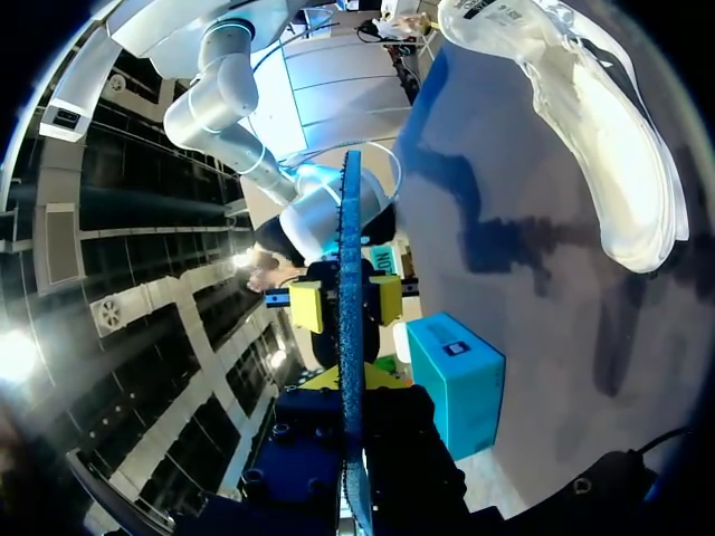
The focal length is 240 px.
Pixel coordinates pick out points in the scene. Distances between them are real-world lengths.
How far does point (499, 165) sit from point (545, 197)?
10.7 cm

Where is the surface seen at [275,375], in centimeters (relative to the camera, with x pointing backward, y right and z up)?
(-705.4, -267.6, -341.7)

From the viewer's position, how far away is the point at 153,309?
337.4cm

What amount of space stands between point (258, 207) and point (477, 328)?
7.039 feet

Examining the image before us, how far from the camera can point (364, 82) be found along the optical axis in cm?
182.1

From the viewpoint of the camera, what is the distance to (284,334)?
7.136 meters

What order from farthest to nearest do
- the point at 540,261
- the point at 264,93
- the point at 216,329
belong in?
the point at 216,329, the point at 264,93, the point at 540,261

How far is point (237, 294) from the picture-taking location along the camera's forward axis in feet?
19.950

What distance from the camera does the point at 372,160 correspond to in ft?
6.590

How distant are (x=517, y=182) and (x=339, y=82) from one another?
2388 millimetres

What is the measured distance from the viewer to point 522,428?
0.309 meters

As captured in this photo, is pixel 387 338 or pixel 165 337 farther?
pixel 165 337

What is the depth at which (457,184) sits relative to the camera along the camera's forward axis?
46.4cm

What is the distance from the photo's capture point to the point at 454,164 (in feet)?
1.469

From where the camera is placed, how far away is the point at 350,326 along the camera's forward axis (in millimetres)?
75

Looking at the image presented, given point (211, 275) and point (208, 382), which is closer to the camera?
point (208, 382)

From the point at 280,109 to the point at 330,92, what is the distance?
71.8 cm

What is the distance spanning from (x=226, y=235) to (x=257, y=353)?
3609mm

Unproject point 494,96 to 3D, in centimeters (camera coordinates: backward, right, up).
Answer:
(-23.4, 21.0, 26.8)

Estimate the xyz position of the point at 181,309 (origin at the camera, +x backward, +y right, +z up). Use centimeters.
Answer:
(-413.0, -382.9, -80.0)

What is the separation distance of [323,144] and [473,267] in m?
1.926

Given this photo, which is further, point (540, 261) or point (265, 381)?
point (265, 381)

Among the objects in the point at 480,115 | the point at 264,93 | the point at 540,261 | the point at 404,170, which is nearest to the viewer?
the point at 540,261
